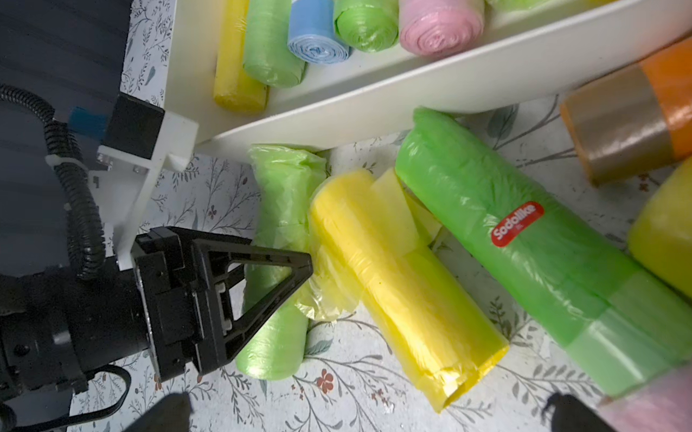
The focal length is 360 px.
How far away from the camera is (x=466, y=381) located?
163 mm

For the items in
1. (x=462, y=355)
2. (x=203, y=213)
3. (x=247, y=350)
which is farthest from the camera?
(x=203, y=213)

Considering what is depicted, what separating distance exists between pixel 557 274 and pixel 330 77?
0.738 feet

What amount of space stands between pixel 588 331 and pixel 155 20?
0.645 meters

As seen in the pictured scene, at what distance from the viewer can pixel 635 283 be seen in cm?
13.1

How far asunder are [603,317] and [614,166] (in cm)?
5.6

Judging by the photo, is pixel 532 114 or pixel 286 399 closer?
pixel 532 114

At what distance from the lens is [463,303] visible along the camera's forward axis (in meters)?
0.175

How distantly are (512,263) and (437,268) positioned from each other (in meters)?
0.040

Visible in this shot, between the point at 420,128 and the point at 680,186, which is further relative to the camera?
the point at 420,128

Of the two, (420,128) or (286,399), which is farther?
(286,399)

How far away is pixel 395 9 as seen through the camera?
229 mm

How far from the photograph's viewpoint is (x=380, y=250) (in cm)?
19.3

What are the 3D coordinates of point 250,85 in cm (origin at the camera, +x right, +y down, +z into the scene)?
(-8.2, -10.7, 32.5)

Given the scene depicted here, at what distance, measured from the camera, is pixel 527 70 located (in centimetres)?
15.1

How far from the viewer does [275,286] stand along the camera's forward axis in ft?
0.736

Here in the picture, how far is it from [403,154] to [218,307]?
12.3 centimetres

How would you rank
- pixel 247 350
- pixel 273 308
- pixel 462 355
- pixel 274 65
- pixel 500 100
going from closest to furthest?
pixel 462 355
pixel 500 100
pixel 273 308
pixel 247 350
pixel 274 65

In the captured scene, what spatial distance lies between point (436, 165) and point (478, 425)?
0.133 metres

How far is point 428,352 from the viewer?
168 mm

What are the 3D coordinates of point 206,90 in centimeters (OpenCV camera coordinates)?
(-12.1, -10.4, 33.0)

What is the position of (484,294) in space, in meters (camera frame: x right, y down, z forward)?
(0.079, 0.041, 0.201)

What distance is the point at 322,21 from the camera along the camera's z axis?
0.846 ft
